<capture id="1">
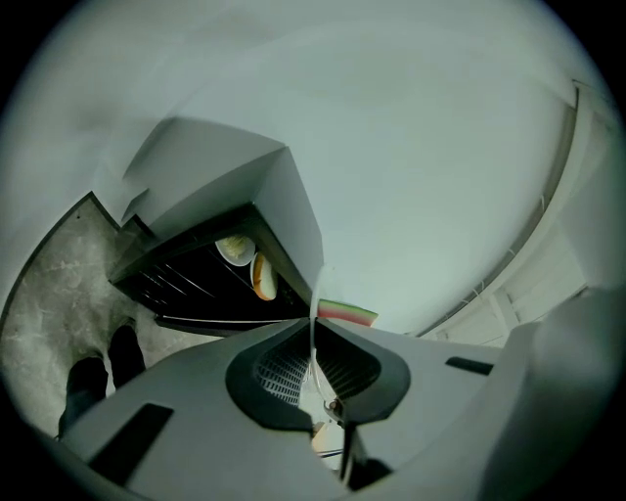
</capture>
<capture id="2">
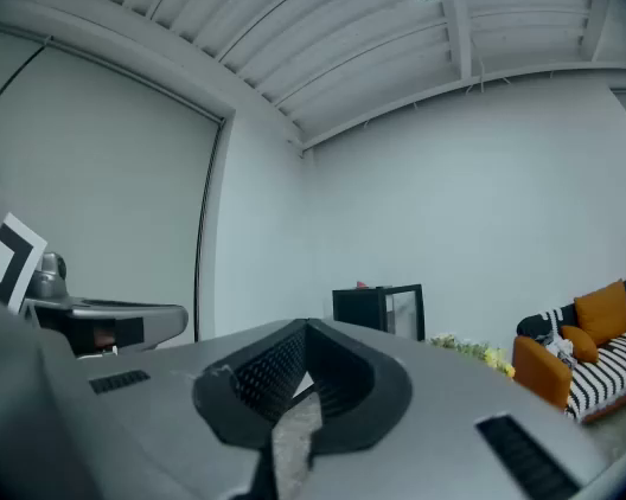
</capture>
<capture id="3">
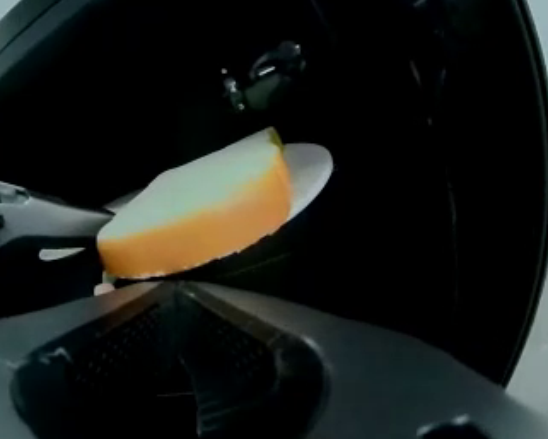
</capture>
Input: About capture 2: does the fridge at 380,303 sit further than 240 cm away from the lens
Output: nope
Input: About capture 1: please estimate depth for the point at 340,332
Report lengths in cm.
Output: 8.2 cm
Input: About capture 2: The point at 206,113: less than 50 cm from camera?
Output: nope
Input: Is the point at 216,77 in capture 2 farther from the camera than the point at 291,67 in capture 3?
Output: yep
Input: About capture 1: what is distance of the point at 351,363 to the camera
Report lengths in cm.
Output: 7.0 cm
